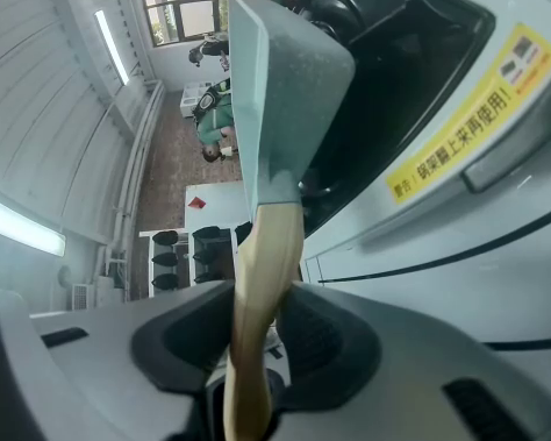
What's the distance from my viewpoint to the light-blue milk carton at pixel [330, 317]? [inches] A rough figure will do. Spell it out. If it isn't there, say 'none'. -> none
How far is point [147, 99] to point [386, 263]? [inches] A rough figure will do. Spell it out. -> One hundred seventy-three inches
